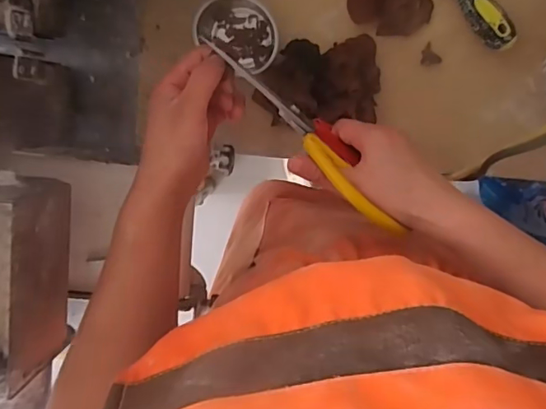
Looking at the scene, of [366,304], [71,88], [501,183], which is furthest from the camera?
[501,183]

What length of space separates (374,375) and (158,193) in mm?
207

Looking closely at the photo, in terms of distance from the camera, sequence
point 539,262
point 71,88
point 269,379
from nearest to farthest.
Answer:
point 269,379 < point 539,262 < point 71,88

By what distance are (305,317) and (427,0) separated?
14.20 inches

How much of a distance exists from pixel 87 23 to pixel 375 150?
15.23 inches

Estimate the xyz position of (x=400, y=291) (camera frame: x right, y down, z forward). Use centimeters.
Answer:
(6.6, 4.4, 25.9)

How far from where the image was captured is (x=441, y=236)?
347 millimetres

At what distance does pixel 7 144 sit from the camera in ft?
1.510

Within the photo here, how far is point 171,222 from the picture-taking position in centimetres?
36.8

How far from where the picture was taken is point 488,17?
445mm

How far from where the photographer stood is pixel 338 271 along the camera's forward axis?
0.281 meters

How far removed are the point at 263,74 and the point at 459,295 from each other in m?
0.302

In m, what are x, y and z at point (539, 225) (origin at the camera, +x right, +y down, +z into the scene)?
(0.588, 0.043, 1.073)

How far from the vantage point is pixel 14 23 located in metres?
0.453

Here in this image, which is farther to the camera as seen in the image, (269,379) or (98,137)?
(98,137)

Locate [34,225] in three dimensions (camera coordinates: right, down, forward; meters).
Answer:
(-0.159, 0.012, 0.346)

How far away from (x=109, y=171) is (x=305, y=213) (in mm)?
198

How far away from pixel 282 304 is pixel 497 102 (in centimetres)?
34.5

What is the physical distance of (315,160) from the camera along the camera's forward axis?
0.363 metres

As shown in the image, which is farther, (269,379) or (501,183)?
(501,183)

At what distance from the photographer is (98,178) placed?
1.558 feet

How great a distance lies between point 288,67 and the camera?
0.487 metres

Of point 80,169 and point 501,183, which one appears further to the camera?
point 501,183
